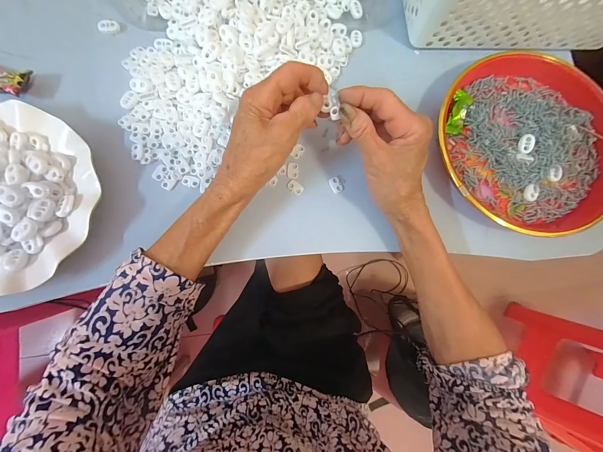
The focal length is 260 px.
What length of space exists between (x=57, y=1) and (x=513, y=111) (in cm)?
56.7

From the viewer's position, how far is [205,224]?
0.226 metres

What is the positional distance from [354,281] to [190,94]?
0.871m

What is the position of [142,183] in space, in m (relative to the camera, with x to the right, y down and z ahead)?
(-0.170, -0.046, 0.278)

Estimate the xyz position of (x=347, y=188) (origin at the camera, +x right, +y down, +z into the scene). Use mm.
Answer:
(54, -43, 301)

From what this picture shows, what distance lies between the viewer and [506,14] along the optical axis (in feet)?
0.959

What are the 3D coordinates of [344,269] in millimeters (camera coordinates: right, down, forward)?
(167, 171, 1011)

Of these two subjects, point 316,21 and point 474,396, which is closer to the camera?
point 474,396

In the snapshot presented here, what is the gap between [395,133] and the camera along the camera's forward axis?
0.774 ft

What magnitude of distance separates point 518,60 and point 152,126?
444 millimetres

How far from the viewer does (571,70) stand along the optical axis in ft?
1.045

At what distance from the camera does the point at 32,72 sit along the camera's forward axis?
27.2 cm

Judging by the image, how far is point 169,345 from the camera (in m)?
0.250

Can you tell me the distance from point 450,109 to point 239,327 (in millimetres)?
440

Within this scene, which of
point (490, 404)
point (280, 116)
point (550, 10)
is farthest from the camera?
point (550, 10)

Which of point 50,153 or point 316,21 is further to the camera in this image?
point 316,21

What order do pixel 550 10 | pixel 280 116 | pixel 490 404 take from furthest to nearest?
pixel 550 10
pixel 490 404
pixel 280 116

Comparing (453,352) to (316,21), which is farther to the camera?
(316,21)

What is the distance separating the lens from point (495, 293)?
107.1 cm

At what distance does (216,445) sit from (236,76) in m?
0.416

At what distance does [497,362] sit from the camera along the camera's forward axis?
247 millimetres

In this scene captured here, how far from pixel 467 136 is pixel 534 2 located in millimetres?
143

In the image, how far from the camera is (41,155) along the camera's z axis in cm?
25.1
